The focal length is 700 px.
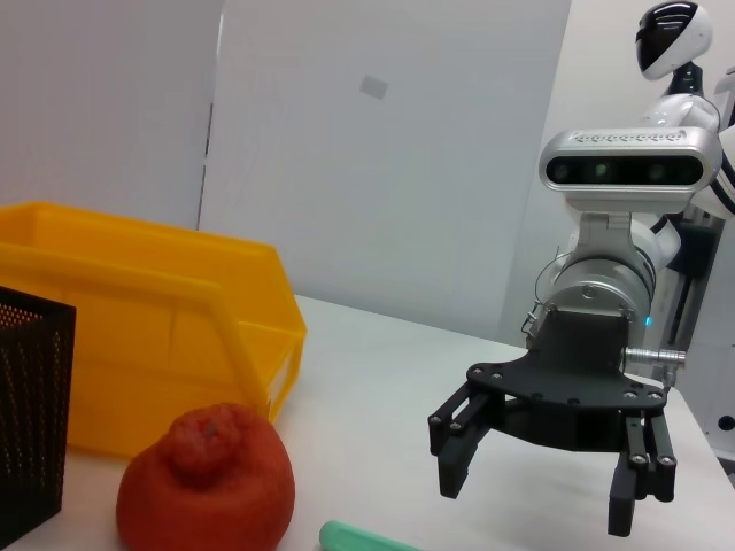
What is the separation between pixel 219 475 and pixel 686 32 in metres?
2.067

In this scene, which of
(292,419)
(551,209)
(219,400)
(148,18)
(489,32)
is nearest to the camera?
(219,400)

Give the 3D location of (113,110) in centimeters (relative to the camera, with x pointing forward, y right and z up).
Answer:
(68.5, -24.0, 16.3)

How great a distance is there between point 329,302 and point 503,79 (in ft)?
1.095

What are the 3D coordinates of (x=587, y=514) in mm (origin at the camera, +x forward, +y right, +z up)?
(458, 147, -154)

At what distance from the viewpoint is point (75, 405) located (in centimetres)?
41.5

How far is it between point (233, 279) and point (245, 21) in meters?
0.457

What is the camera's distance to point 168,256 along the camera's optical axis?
51.6 cm

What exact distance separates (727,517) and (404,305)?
1.493 feet

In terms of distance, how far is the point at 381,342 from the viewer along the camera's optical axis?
740 mm

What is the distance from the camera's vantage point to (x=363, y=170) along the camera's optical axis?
85.5 centimetres

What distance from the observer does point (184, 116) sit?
2.684 ft

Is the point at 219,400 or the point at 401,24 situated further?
the point at 401,24

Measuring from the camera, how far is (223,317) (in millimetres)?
387

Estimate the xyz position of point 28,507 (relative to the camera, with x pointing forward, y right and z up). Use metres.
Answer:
(0.340, -0.160, -0.111)

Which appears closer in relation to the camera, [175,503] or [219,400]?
[175,503]

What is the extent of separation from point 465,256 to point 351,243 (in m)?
0.142

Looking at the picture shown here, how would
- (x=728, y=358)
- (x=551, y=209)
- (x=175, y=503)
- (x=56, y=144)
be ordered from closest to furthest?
(x=175, y=503), (x=56, y=144), (x=728, y=358), (x=551, y=209)

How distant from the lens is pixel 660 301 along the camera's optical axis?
206.2 centimetres

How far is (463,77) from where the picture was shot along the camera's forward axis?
2.673 ft

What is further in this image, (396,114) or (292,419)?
(396,114)

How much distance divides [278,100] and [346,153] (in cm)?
10.5

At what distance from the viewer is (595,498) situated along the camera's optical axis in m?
0.482
